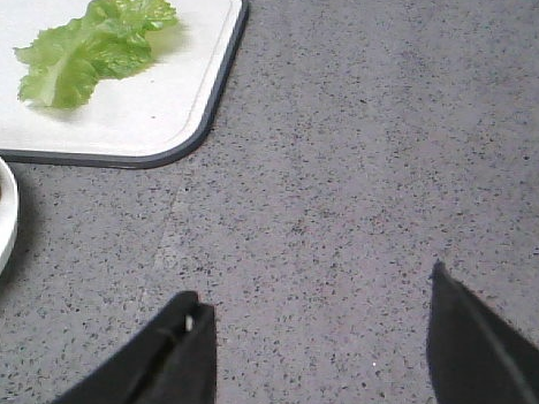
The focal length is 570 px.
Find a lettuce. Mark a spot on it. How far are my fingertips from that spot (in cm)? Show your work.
Where the fingertips would meet: pixel (321, 328), depth: about 11.7 cm
Lettuce: pixel (92, 48), depth: about 46.1 cm
Ahead = object depth - fingertip depth = 46.1 - 11.7 = 34.4 cm
Right of the fingertips: about -17.6 cm
Down from the fingertips: about -13.2 cm
Straight-line distance = sqrt(ahead^2 + right^2 + down^2) = sqrt(34.4^2 + (-17.6)^2 + (-13.2)^2) = 40.8 cm
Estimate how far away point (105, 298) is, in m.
0.33
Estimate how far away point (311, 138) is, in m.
0.41
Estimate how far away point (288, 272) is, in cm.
33.5
